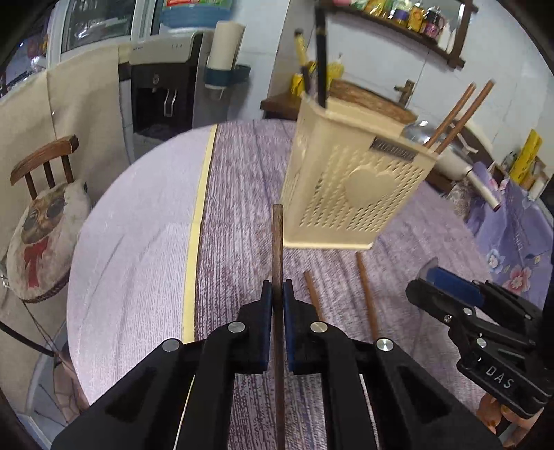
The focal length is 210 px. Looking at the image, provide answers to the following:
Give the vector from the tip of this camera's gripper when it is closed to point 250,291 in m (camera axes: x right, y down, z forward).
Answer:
(-0.025, 0.021, 0.065)

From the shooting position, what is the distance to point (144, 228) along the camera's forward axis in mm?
211

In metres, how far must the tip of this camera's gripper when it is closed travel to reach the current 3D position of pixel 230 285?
0.08

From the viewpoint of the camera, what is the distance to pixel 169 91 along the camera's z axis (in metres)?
0.53

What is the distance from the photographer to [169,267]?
19.0cm

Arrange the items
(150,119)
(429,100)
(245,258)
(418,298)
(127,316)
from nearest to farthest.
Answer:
(418,298)
(127,316)
(245,258)
(150,119)
(429,100)

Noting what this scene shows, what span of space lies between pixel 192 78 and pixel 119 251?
57.5 cm

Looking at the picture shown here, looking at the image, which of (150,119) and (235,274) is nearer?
(235,274)

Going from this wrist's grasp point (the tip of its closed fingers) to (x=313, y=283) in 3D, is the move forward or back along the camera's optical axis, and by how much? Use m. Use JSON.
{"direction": "forward", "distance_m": 0.083}

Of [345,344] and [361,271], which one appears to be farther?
[361,271]

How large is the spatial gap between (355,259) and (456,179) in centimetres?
71.1

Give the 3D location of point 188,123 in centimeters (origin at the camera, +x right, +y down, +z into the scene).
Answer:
(-29.9, -36.9, 60.4)

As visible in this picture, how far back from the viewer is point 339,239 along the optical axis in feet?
0.80

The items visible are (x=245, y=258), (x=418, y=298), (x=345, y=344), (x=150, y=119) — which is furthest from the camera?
(x=150, y=119)

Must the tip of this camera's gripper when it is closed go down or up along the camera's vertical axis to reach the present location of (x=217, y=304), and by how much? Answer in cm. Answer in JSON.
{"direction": "down", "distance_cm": 3.0}

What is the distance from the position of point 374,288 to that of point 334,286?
0.174 ft

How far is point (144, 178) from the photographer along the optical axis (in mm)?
263

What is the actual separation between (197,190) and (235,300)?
163 millimetres

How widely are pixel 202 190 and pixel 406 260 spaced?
1.003 ft

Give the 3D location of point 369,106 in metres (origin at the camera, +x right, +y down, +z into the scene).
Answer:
(0.308, -0.420, 0.573)

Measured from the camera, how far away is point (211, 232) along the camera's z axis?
23.0 cm

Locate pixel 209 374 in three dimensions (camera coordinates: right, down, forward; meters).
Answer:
(-0.021, 0.043, 0.052)

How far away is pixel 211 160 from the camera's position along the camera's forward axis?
0.32 metres

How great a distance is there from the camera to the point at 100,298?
0.14m

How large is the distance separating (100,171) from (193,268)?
782mm

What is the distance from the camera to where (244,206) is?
26.7 centimetres

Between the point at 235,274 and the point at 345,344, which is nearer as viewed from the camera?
the point at 345,344
